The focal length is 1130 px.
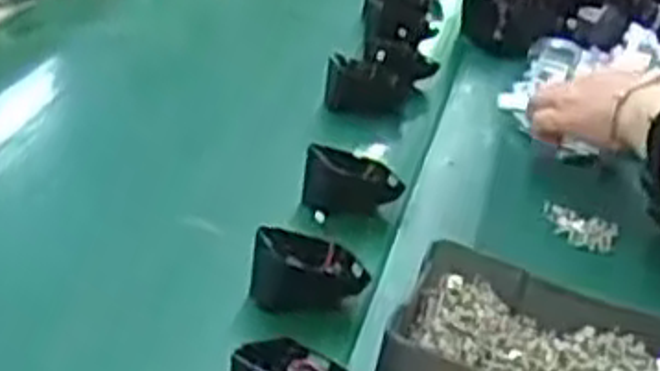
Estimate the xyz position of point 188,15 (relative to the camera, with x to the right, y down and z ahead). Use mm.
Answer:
(-175, -212, 1395)

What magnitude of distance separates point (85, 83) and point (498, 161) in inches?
15.24

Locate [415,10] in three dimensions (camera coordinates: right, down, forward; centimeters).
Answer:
(9.2, -18.8, 122.3)

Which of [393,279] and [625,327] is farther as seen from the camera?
[393,279]

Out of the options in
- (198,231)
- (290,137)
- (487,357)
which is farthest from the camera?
(290,137)

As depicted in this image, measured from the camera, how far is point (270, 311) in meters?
0.671

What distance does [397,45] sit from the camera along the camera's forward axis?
3.414 ft

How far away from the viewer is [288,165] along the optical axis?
977mm

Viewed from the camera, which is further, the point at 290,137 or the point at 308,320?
the point at 290,137

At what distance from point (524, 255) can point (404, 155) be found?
0.179 metres

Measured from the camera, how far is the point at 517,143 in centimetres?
97.3

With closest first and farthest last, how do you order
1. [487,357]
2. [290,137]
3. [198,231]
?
[487,357], [198,231], [290,137]

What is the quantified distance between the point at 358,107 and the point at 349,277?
0.917 feet

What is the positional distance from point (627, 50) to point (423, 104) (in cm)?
21.8

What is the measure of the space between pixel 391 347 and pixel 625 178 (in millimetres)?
409

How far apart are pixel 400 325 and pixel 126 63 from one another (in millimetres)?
567

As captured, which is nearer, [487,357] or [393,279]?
[487,357]

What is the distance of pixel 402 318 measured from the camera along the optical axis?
626mm

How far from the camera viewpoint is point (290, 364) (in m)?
0.598

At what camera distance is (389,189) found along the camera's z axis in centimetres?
82.4

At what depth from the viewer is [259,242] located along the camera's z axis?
0.674 m

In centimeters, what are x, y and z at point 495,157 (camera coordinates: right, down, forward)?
(13.3, -2.3, 94.6)

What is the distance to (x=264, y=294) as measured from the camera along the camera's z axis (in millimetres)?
671
